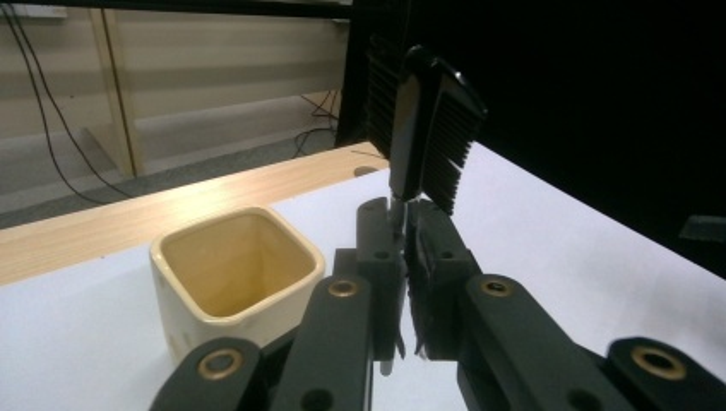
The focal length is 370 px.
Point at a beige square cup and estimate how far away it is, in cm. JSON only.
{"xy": [238, 268], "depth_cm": 27.2}
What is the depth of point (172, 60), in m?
1.283
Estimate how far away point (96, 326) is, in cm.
27.4
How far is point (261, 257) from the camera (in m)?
0.275
